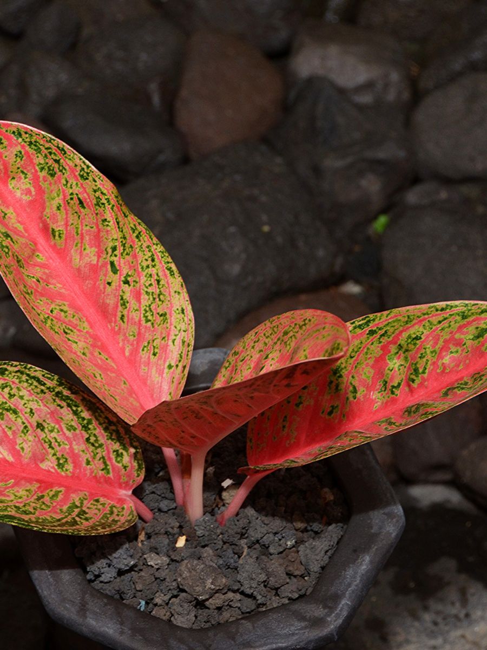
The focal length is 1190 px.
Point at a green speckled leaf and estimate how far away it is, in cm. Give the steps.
Position in the image: (249, 379)
Opposite edges: (152, 442), (341, 321)
Apparent size = √((341 − 152)² + (442 − 321)²) = 224 px
Physical size ≈ 13.0 cm
Distance from the camera = focal length × physical size / apparent size = 1190 × 13.0 / 224 = 69.1 cm
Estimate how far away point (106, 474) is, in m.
0.756
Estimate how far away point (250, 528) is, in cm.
81.9
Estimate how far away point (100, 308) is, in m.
0.754
